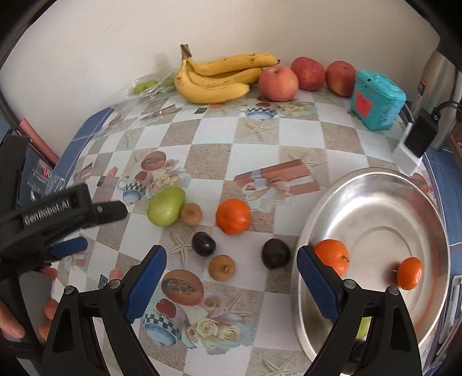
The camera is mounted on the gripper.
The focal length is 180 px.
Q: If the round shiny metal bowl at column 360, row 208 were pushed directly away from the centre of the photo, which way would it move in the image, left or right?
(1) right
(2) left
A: (1) right
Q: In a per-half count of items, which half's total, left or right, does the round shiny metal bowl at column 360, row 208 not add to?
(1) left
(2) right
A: (1) left
